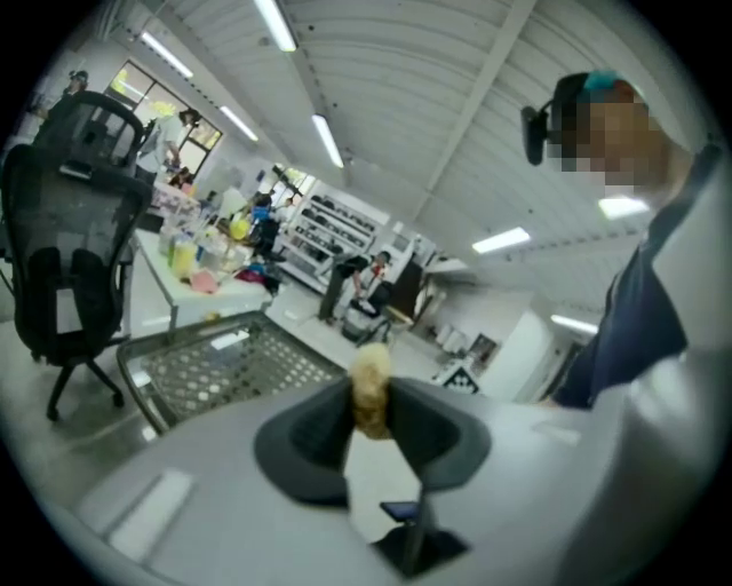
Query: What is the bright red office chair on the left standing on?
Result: The floor, but the chair is black
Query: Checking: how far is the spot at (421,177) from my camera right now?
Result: 2.28 m.
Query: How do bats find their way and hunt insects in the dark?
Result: Many bats use echolocation, making calls and listening for the echoes.
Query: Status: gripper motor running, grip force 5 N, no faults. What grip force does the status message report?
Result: 5 N
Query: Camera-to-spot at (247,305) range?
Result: 0.66 m.
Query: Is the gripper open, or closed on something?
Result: Closed on an object
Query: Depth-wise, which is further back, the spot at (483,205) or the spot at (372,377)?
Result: The spot at (483,205).
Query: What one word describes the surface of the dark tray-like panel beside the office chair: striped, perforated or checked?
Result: Perforated
